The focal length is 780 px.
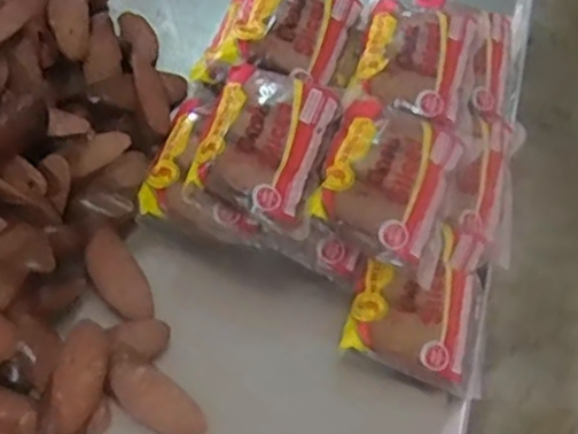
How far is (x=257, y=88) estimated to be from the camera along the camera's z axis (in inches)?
25.09

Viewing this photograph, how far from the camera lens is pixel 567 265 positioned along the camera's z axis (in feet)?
5.396

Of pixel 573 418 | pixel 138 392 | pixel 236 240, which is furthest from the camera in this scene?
pixel 573 418

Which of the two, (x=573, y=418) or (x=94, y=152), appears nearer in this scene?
(x=94, y=152)

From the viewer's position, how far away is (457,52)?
70.1 centimetres

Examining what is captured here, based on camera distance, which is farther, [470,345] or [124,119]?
[124,119]

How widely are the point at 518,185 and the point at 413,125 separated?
1165 millimetres

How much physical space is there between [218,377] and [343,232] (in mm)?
150

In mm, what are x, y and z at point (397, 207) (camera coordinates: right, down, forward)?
(85, -8, 614)

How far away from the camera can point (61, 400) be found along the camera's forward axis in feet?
1.847

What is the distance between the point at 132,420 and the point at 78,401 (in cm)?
4.6

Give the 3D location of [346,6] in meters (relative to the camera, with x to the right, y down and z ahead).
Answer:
(0.053, -0.193, 0.714)

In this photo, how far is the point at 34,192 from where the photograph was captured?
23.39 inches

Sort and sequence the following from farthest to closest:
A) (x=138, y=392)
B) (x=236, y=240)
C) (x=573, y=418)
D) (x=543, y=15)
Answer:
(x=543, y=15) → (x=573, y=418) → (x=236, y=240) → (x=138, y=392)

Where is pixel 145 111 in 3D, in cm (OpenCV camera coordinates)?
(-12.8, -9.3, 68.7)

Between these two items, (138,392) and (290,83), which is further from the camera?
(290,83)

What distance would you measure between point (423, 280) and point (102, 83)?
33.2cm

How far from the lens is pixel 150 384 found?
23.06 inches

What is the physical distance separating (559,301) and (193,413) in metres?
1.203

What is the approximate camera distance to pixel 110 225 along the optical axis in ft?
2.079

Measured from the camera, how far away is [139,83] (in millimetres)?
703

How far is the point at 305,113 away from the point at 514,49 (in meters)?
0.278

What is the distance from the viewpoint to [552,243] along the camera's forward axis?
1664 mm
